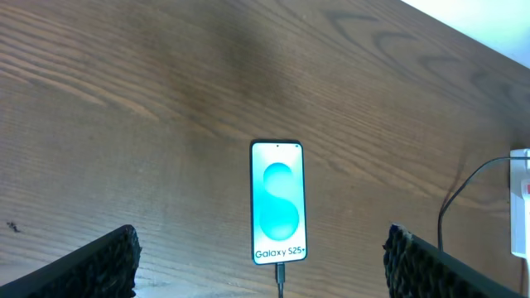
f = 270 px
Q: how wide would u say the phone is
Give it in mm. Format: JSON
A: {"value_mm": 73}
Q: What depth does the camera see the phone at, in mm? Format: JSON
A: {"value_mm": 365}
Q: Length of the phone, in mm? Format: JSON
A: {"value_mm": 159}
